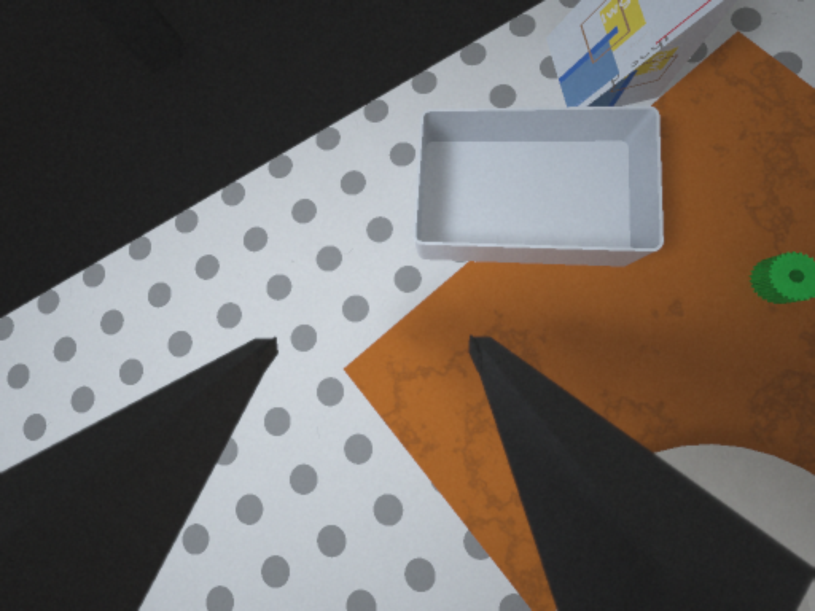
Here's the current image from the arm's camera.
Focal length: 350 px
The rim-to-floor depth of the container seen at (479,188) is 0.030 m.
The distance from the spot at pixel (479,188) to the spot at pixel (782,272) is 0.172 m.
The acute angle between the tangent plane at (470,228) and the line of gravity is 90°.
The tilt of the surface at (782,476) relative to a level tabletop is 22°.
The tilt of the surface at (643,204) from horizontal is 90°.
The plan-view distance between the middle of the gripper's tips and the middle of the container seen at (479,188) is 0.123 m.
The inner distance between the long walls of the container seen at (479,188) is 0.079 m.
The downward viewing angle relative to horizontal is 80°.
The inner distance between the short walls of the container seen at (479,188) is 0.128 m.
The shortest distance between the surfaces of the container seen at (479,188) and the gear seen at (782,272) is 0.065 m.
